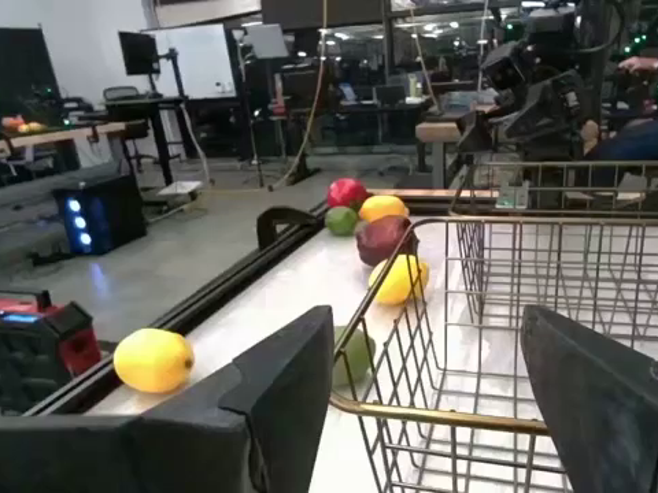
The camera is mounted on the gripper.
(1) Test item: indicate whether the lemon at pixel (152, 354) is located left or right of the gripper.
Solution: left
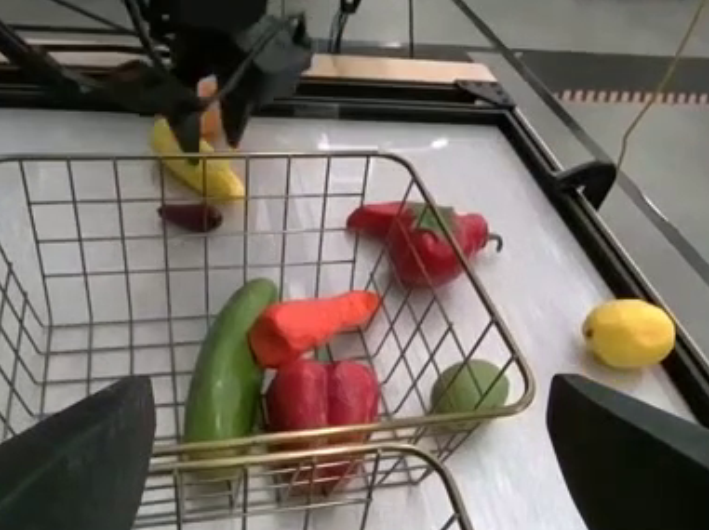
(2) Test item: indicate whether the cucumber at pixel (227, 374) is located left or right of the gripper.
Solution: left
